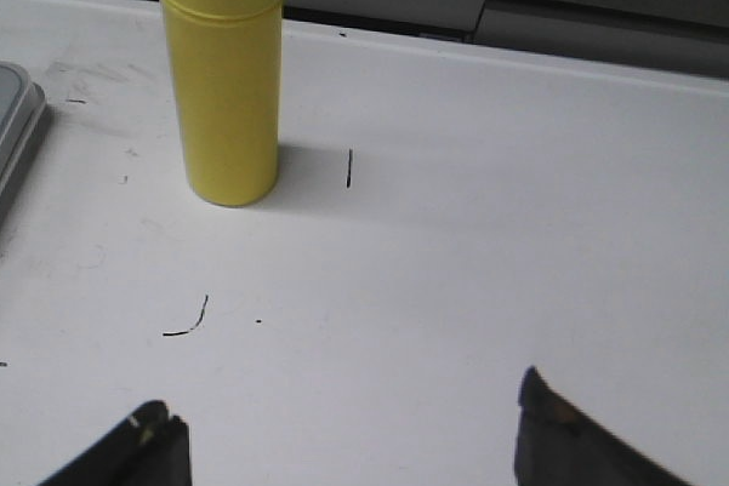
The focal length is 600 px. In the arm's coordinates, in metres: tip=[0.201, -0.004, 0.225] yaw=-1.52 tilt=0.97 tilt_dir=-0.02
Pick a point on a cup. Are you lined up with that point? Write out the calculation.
Cup: at (223, 40)
Spot straight below the gripper: below the picture
Offset right in the picture ~ -0.052 m
Offset up in the picture ~ 0.229 m
Picture right, in the arm's axes = (cos(yaw), sin(yaw)) = (cos(-1.52), sin(-1.52)) = (0.051, -0.999)
Picture up, in the arm's axes = (-sin(yaw), cos(yaw)) = (0.999, 0.051)
Move = offset right * picture right + offset up * picture up = -0.052 * (0.051, -0.999) + 0.229 * (0.999, 0.051) = (0.226, 0.064) m
Target = tip + move = (0.201, -0.004) + (0.226, 0.064) = (0.427, 0.060) m
Distance to move = sqrt(0.226**2 + 0.064**2) = 0.235 m
Lined up (within 0.02 m)? 0.235 >= 0.02, so no
